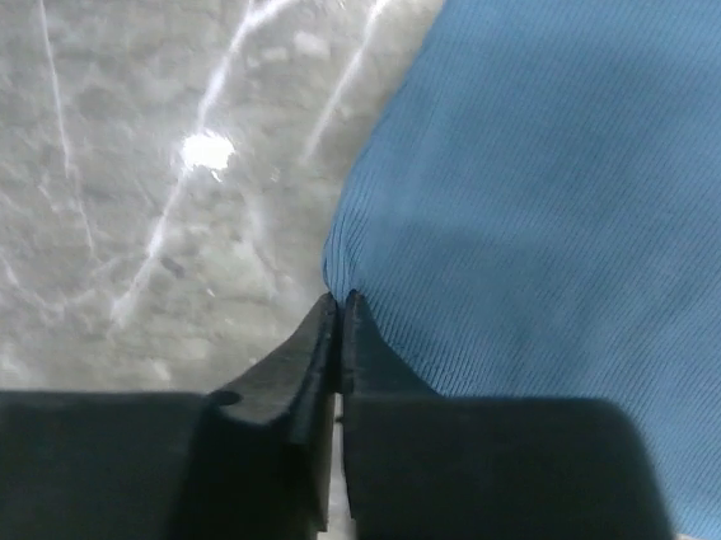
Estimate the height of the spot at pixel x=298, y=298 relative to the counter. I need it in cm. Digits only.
0.0
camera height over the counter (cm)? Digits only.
13.3
